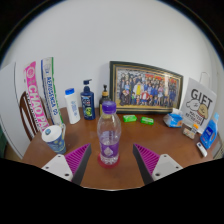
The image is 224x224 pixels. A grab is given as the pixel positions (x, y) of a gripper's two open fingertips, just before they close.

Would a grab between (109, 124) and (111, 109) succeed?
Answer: Yes

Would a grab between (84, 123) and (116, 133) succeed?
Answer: No

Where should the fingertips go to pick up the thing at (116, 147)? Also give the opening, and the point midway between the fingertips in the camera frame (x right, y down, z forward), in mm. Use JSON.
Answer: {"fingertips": [[95, 112], [123, 118]], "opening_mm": 68, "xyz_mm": [-8, 8, 194]}

